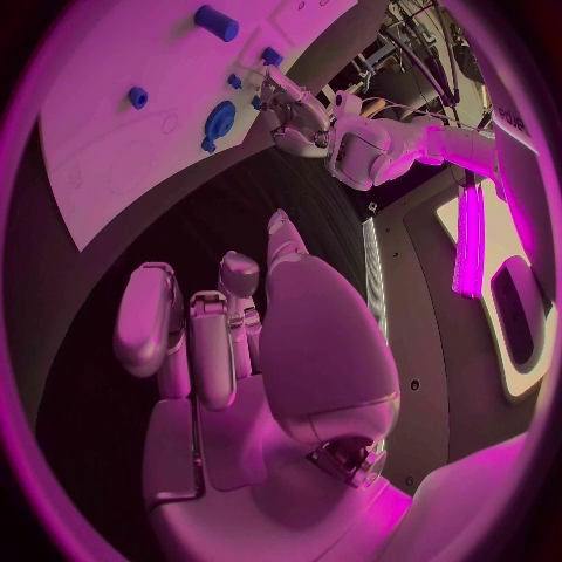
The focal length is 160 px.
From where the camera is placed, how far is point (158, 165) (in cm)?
16.6

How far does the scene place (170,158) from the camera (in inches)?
7.06

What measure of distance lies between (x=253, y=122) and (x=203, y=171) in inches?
6.88

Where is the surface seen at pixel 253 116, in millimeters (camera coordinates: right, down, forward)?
(-54, -312, 293)

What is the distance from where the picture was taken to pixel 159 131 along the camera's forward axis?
12.5 cm

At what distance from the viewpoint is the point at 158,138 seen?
131mm

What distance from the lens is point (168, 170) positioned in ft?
0.64

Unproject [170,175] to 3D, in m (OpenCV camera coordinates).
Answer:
(-0.179, -0.143, 0.207)

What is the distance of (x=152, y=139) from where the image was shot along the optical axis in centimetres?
12.4

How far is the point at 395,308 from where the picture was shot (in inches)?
58.72

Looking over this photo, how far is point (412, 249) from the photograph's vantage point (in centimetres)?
164.8

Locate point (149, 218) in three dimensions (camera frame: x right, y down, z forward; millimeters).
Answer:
(-253, -100, 245)

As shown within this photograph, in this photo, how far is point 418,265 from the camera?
1489 mm
